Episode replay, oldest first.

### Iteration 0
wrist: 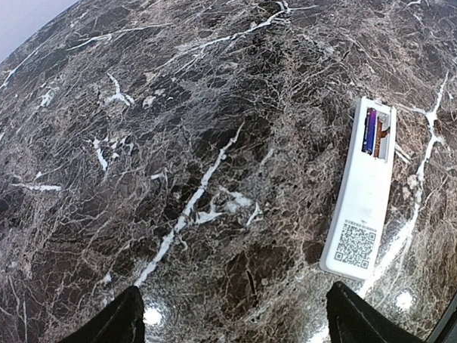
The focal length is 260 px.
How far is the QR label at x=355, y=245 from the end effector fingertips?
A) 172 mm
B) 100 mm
B) 100 mm

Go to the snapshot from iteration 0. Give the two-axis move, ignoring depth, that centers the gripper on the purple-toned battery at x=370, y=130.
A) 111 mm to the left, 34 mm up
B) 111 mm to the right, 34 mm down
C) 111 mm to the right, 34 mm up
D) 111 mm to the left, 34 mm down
C) 111 mm to the right, 34 mm up


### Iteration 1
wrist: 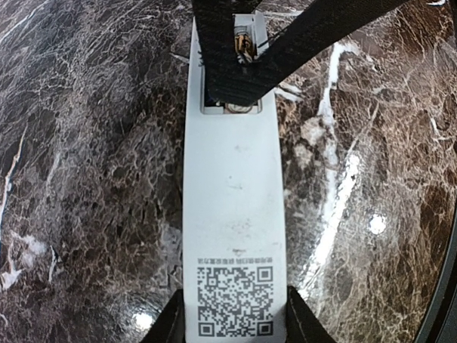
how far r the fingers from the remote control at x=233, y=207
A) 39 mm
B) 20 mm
A) 39 mm


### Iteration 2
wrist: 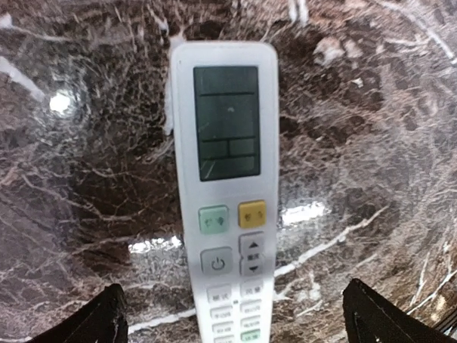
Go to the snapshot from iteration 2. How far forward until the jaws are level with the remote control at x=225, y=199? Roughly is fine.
13 mm

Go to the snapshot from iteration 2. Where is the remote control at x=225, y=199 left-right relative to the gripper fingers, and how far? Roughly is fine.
4 mm to the left

